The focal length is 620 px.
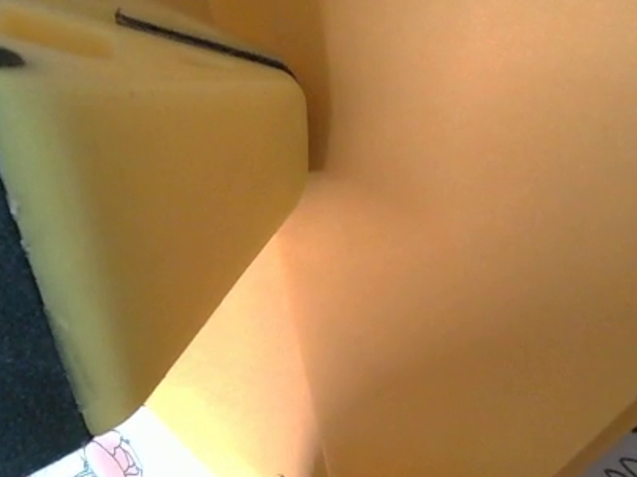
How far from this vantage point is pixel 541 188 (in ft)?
0.219

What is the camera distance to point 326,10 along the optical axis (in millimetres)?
76

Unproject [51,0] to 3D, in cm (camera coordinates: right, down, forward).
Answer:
(-2.7, -2.4, 6.2)

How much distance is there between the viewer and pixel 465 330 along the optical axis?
0.244 ft

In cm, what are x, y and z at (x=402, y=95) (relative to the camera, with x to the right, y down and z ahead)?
(0.9, -1.6, 7.3)

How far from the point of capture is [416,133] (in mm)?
73

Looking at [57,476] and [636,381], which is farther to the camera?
[57,476]

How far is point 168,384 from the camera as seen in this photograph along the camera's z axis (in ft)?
0.352

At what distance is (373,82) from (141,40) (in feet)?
0.090

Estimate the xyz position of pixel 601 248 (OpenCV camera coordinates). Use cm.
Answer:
(2.9, 0.1, 6.5)

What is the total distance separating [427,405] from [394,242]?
0.022 m

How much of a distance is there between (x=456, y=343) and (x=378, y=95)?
0.102ft

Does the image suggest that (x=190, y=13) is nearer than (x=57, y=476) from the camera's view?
Yes

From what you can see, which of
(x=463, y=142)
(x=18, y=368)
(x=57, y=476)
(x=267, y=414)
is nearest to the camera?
(x=18, y=368)

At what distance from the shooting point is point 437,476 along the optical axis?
81 millimetres

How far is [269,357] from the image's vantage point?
9.3cm

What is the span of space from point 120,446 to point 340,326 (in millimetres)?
64

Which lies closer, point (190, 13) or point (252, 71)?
point (252, 71)

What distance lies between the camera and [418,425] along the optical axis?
3.18 inches

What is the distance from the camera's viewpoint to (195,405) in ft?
0.343

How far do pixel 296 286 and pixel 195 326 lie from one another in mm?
26

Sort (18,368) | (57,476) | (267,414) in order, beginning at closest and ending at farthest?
(18,368) < (267,414) < (57,476)

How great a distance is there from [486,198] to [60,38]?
0.046 m
